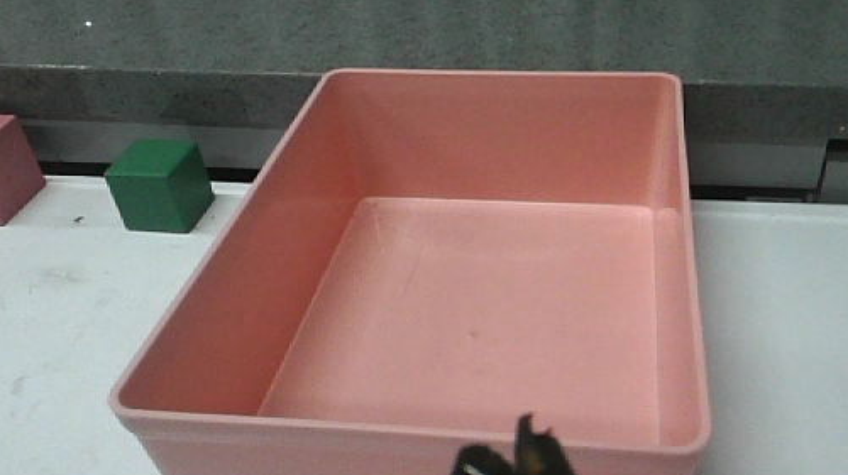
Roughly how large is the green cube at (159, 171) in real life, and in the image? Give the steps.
True span ~ 6.7 cm
Edges: (159, 139), (159, 230)
Span in pixels = 230 - 139 = 91 px
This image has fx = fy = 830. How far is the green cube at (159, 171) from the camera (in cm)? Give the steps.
Depth = focal length * true span / span in pixels = 830 * 6.7 / 91 = 61.1 cm
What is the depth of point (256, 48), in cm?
63.0
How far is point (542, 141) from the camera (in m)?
0.581
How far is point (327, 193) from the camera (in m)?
0.561
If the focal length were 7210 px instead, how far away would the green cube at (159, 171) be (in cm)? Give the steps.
Depth = focal length * true span / span in pixels = 7210 * 6.7 / 91 = 530.8 cm
